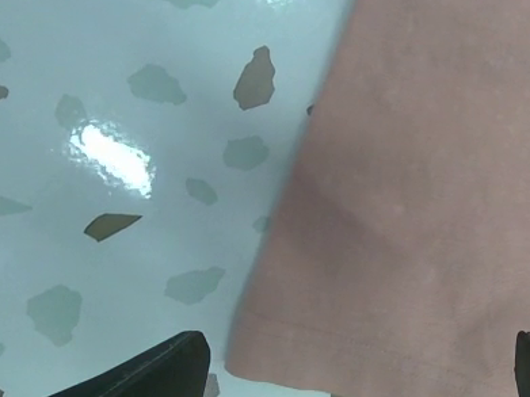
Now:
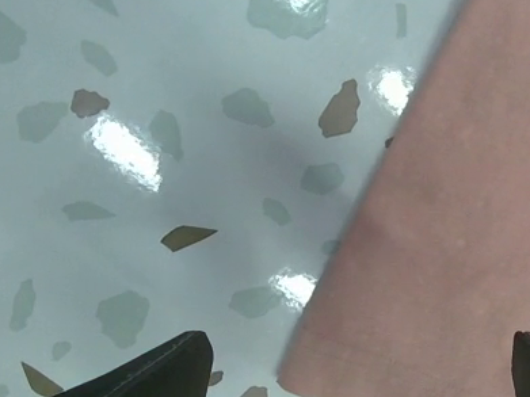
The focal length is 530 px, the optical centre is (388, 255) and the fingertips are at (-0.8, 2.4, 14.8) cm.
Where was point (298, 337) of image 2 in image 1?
[240, 320]
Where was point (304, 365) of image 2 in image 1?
[250, 348]
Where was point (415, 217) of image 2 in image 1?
[348, 186]
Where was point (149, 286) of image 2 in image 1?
[78, 279]
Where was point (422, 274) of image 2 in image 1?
[362, 244]
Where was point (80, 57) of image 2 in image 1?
out of view
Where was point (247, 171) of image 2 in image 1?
[164, 151]
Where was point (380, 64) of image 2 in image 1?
[291, 27]
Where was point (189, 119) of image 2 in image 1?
[95, 102]
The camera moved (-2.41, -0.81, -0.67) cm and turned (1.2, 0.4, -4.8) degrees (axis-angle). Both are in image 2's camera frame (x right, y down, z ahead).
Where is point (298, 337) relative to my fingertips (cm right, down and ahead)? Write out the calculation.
In image 1: (240, 320)
Lens distortion: small
Corrected for the turn = (240, 320) rotated by (-1.2, -0.4, 4.8) degrees = (230, 319)
Disparity in x = 230 − 298 = -68 px
Pixels from centre = 230 − 388 = -158 px
Depth = (focal length × move right − pixels from centre × move ahead) / disparity = (530 × (-2.41) − (-158) × (-0.67)) / (-68) = (-1277.3 − 105.86) / (-68) = -1383.16 / (-68) = 20.3 cm
Right of the camera = (x − centre x) × depth / focal length = (298 − 388) × 20.3 / 530 = -3.4 cm
Down from the camera = (y − centre y) × depth / focal length = (337 − 255) × 20.3 / 530 = 3.1 cm
Offset = (right, down, depth) − fingertips = (-3.4, 3.1, 20.3) − (-0.8, 2.4, 14.8) = (-2.6, 0.7, 5.5) cm
Between the fingers? no
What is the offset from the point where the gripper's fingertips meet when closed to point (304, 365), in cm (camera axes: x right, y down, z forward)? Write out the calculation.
In image 1: (250, 348)
Lens distortion: small
Corrected for the turn = (250, 348) rotated by (-1.2, -0.4, 4.8) degrees = (238, 348)
Disparity in x = 238 − 304 = -66 px
Pixels from centre = 238 − 388 = -150 px
Depth = (focal length × move right − pixels from centre × move ahead) / disparity = (530 × (-2.41) − (-150) × (-0.67)) / (-66) = (-1277.3 − 100.5) / (-66) = -1377.8 / (-66) = 20.9 cm
Right of the camera = (x − centre x) × depth / focal length = (304 − 388) × 20.9 / 530 = -3.3 cm
Down from the camera = (y − centre y) × depth / focal length = (365 − 255) × 20.9 / 530 = 4.3 cm
Offset = (right, down, depth) − fingertips = (-3.3, 4.3, 20.9) − (-0.8, 2.4, 14.8) = (-2.5, 1.9, 6.1) cm
Between the fingers? no
